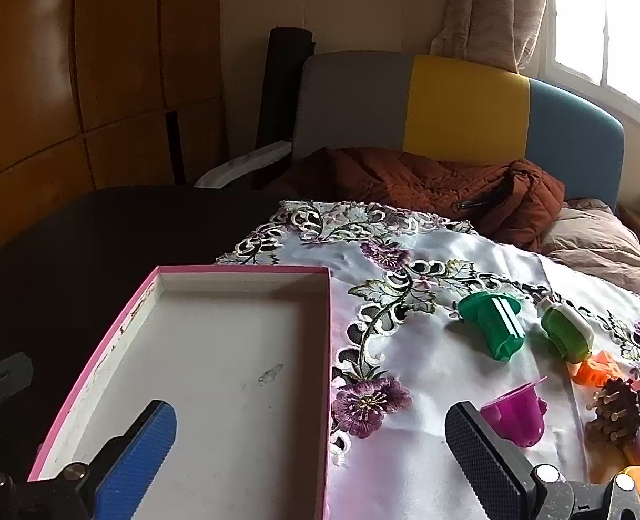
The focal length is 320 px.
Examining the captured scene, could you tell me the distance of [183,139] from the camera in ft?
3.897

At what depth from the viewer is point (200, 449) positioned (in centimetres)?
17.5

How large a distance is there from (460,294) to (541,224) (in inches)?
17.76

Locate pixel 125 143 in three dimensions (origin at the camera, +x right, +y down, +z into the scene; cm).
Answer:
(-66.5, -43.4, 93.6)

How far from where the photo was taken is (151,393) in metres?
0.211

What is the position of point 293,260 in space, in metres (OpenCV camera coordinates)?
(-0.032, 0.000, 0.381)

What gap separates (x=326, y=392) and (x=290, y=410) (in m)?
0.037

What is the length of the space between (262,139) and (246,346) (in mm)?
1086

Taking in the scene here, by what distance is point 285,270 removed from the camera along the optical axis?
31.5 centimetres

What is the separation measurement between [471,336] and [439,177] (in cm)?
58.5

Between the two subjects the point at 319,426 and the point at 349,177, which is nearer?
the point at 319,426

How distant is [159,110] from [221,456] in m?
1.245

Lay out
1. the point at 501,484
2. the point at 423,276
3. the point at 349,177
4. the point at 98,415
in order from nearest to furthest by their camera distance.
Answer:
the point at 501,484
the point at 98,415
the point at 423,276
the point at 349,177

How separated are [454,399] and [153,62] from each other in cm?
133.0

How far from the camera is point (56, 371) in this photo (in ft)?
0.728

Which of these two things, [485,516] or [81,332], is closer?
[485,516]

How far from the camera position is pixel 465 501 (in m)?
0.145

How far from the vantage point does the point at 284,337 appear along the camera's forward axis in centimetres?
26.9

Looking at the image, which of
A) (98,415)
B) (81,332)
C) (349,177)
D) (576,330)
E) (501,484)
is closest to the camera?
(501,484)

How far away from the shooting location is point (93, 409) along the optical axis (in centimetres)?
18.9

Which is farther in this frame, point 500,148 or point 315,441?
point 500,148

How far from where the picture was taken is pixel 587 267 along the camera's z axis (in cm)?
48.3

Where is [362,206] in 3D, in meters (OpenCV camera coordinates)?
(0.063, -0.082, 0.485)
